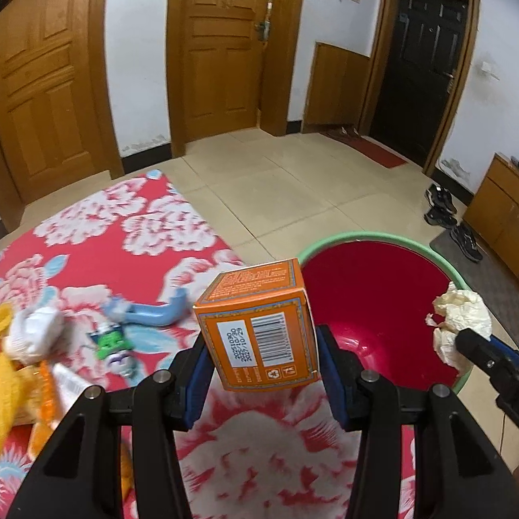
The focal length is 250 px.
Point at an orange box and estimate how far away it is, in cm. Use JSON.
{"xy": [253, 314], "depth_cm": 8.7}
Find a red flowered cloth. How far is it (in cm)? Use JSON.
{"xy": [273, 456], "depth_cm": 12.1}
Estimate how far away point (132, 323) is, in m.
0.173
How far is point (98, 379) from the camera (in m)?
0.138
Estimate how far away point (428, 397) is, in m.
0.062
